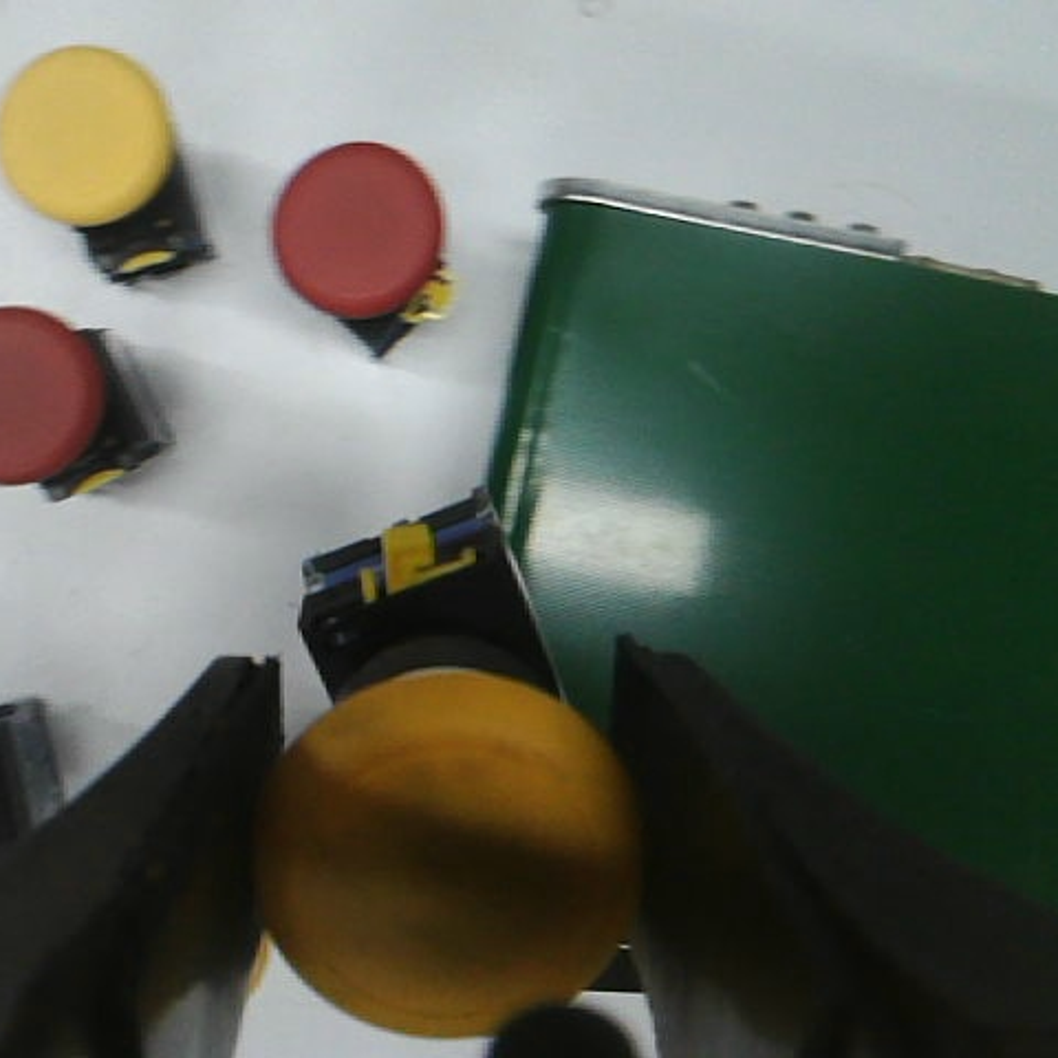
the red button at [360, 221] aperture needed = 3.6 centimetres.
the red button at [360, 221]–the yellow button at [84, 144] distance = 6.1 centimetres.
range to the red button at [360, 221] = 23.5 centimetres.
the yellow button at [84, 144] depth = 23.4 centimetres.
